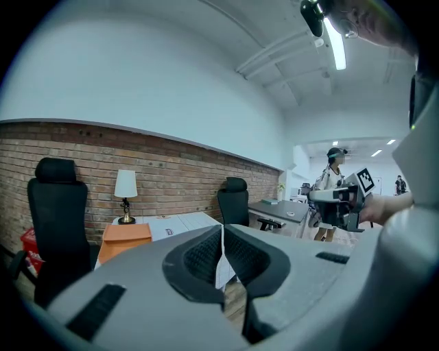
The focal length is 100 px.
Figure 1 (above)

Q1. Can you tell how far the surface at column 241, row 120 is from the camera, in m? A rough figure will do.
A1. 1.27 metres.

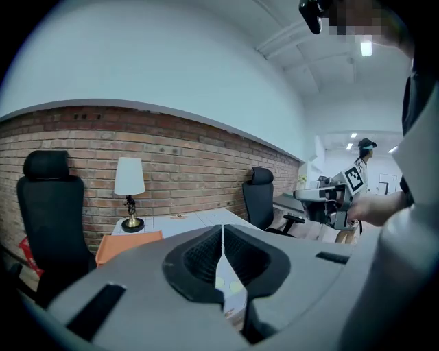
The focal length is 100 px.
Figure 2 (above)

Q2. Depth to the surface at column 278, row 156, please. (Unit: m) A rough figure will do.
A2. 1.43 metres.

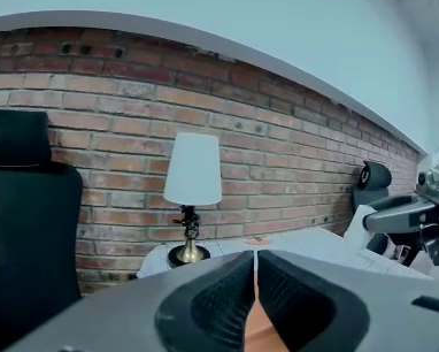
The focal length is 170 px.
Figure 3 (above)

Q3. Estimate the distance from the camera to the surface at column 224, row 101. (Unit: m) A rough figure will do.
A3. 0.60 metres.

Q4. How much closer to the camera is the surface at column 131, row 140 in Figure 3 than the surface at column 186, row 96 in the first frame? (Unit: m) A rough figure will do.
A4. 0.26 metres.

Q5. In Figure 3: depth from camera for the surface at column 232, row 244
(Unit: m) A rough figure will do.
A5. 0.66 metres.

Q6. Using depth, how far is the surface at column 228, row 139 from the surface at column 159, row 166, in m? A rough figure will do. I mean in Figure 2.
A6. 0.60 metres.

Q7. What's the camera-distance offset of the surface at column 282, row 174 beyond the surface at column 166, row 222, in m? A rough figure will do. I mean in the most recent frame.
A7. 0.11 metres.

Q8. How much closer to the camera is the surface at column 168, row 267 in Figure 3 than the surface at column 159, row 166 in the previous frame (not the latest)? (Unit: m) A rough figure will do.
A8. 0.13 metres.

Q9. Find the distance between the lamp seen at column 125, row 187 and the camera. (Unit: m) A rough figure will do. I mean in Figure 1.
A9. 0.53 metres.

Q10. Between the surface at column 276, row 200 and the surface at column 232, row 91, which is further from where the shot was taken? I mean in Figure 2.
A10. The surface at column 276, row 200.

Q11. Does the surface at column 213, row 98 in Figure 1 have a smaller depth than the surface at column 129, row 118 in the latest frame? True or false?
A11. False.

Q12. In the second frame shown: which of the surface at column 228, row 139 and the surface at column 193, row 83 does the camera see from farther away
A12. The surface at column 228, row 139.

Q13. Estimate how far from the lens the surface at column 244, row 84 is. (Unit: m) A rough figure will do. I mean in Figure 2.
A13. 0.77 metres.

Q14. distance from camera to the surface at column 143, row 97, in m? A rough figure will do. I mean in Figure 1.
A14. 0.57 metres.

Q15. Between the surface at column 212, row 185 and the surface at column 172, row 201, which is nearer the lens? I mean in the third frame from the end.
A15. The surface at column 172, row 201.

